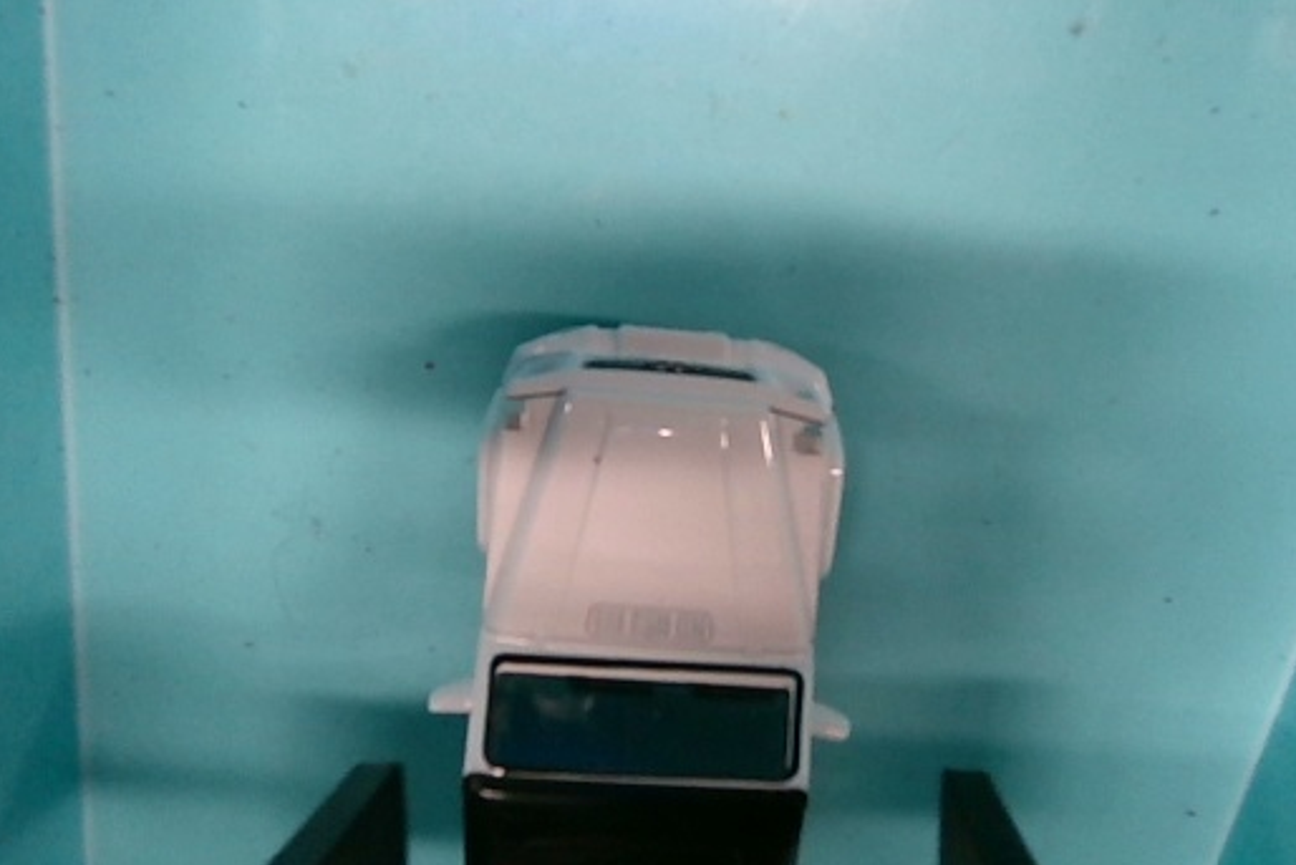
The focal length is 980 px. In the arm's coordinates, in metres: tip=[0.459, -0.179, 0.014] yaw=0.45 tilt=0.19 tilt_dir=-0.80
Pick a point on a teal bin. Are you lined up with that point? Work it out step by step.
Teal bin: at (1123, 157)
Where the gripper would land: (680, 800)
Gap right in the picture ≈ 0.072 m
Gap up in the picture ≈ 0.102 m
Picture right, in the arm's axes = (cos(yaw), sin(yaw)) = (cos(0.45), sin(0.45)) = (0.900, 0.435)
Picture up, in the arm's axes = (-sin(yaw), cos(yaw)) = (-0.435, 0.900)
Move = gap right × picture right + gap up × picture up = 0.072 × (0.900, 0.435) + 0.102 × (-0.435, 0.900) = (0.020, 0.123) m
Goal = tip + move = (0.459, -0.179) + (0.020, 0.123) = (0.479, -0.056) m
Distance to move = √(0.020² + 0.123²) = 0.125 m
Lined up (within 0.02 m)? 0.125 ≥ 0.02, so no
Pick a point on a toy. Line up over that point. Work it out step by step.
Toy: at (664, 467)
Where the gripper would land: (680, 800)
Gap right in the picture ≈ 0.000 m
Gap up in the picture ≈ 0.066 m
Picture right, in the arm's axes = (cos(yaw), sin(yaw)) = (cos(0.45), sin(0.45)) = (0.900, 0.435)
Picture up, in the arm's axes = (-sin(yaw), cos(yaw)) = (-0.435, 0.900)
Move = gap right × picture right + gap up × picture up = 0.000 × (0.900, 0.435) + 0.066 × (-0.435, 0.900) = (-0.029, 0.059) m
Goal = tip + move = (0.459, -0.179) + (-0.029, 0.059) = (0.430, -0.120) m
Distance to move = √((-0.029)² + 0.059²) = 0.066 m
Lined up before the move (within 0.02 m)? 0.066 ≥ 0.02, so no
